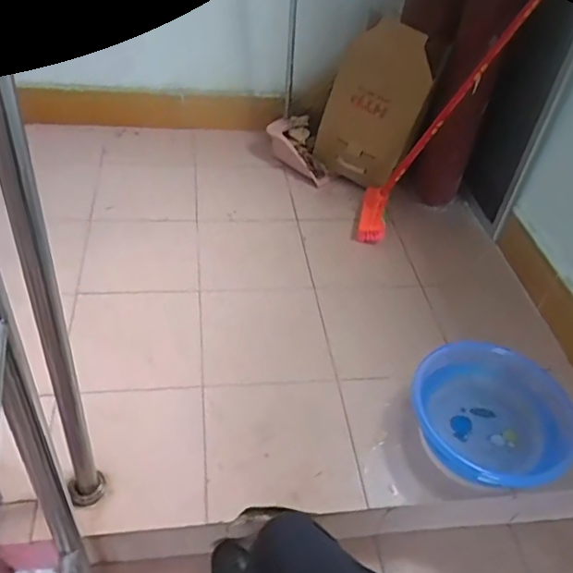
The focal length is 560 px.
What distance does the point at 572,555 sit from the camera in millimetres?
1140

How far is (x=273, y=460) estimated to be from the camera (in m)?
1.057

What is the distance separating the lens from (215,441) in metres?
1.075

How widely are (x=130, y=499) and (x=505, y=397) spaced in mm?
749

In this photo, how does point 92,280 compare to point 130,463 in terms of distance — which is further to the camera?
point 92,280

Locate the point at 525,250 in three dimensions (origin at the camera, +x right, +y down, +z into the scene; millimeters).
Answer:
(602, -90, 1403)

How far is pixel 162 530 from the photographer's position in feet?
3.140

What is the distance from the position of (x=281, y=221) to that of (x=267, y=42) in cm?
57.4

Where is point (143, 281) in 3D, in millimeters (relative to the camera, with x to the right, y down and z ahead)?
(-343, -12, 1337)

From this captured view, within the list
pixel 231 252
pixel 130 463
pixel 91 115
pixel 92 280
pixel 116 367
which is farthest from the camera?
pixel 91 115

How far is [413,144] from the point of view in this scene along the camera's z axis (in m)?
1.502

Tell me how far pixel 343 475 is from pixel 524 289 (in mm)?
700

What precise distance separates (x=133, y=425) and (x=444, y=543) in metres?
0.646

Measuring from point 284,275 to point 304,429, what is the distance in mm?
433

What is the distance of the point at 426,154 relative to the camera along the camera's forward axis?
1563 mm

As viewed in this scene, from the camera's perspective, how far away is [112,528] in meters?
0.945

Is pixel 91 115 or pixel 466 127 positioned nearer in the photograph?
pixel 466 127

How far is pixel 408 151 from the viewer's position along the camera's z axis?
60.37 inches

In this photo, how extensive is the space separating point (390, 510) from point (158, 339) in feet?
1.933

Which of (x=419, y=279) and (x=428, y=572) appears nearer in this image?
(x=428, y=572)

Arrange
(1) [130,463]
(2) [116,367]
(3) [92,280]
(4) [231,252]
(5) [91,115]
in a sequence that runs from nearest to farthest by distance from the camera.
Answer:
1. (1) [130,463]
2. (2) [116,367]
3. (3) [92,280]
4. (4) [231,252]
5. (5) [91,115]

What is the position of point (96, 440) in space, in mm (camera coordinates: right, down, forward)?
(-356, 289, 1045)

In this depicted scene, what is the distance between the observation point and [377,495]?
1.024 m
